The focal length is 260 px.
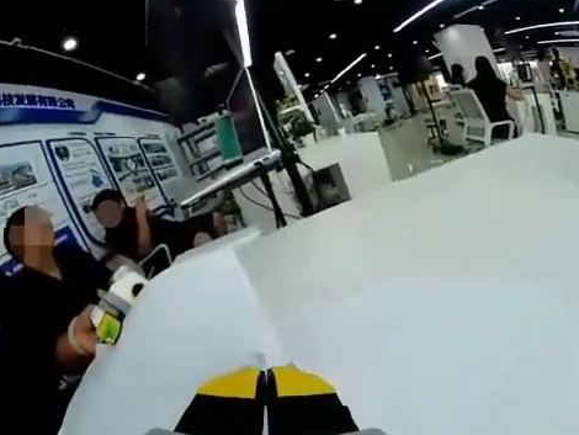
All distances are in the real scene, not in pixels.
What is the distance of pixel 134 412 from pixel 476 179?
25.14 inches

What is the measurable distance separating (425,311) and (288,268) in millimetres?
215

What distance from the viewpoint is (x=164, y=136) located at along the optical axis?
13.770ft

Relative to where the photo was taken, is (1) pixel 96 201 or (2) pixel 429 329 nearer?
(2) pixel 429 329

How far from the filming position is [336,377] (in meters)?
0.170

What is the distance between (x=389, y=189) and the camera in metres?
0.534

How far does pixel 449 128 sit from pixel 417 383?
4447mm

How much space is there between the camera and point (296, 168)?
790 millimetres

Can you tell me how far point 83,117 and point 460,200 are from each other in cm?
307.5

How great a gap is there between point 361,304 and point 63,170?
7.657ft

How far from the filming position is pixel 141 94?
352.3 cm

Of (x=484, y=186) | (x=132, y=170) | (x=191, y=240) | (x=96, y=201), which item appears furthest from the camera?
(x=132, y=170)

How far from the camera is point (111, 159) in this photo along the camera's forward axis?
230.1cm

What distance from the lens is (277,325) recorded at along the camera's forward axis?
25.6 cm

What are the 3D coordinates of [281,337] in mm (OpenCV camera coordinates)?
(-6, 117, 238)

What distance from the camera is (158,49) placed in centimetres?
78.6

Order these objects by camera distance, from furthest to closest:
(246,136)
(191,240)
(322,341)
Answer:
1. (191,240)
2. (246,136)
3. (322,341)

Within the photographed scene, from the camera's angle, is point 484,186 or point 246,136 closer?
point 484,186

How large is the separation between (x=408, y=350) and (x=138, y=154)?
365.2 cm

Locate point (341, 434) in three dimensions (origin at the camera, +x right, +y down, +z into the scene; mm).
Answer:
(17, 59, 53)

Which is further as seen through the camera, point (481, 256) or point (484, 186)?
point (484, 186)

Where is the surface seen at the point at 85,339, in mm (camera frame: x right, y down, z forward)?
(-322, 185, 284)

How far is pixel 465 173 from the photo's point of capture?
1.504ft
